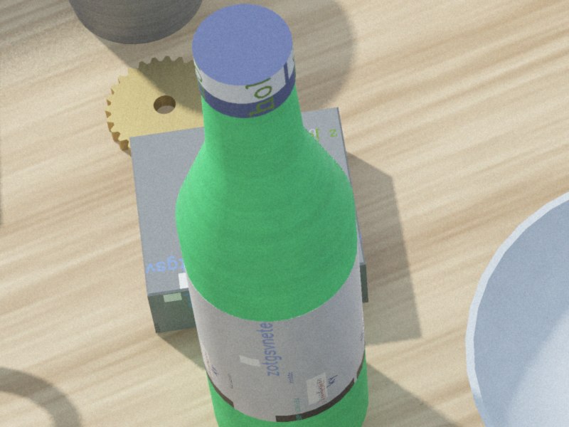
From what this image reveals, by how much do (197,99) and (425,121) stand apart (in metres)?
0.095

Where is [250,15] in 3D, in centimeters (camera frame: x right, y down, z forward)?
(-1.0, -5.9, 66.7)

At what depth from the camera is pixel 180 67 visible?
3.066ft

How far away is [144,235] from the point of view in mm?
864

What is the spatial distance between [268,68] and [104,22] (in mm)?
292

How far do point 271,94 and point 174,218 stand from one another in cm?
21.3

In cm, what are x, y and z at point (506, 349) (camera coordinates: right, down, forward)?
(8.4, 5.1, 84.2)

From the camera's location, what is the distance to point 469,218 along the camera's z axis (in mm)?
895

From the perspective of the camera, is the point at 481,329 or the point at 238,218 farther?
the point at 481,329

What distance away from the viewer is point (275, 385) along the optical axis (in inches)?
30.84

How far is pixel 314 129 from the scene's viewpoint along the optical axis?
0.885 meters

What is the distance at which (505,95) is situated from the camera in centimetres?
92.5

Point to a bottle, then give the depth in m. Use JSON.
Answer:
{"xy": [269, 239], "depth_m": 0.712}

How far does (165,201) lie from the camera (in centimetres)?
87.2

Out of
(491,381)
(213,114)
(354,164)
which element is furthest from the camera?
(354,164)

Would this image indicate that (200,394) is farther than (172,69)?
No

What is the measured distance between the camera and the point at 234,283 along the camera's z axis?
726 mm

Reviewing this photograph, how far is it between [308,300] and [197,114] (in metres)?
0.200
